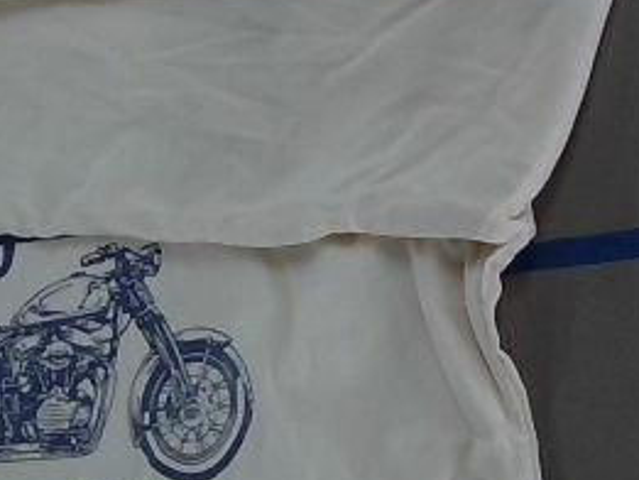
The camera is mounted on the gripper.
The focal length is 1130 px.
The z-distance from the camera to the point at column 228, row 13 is 42.3 cm.
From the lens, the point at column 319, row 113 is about 40.4 cm away.
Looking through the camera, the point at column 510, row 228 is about 35.9 cm away.
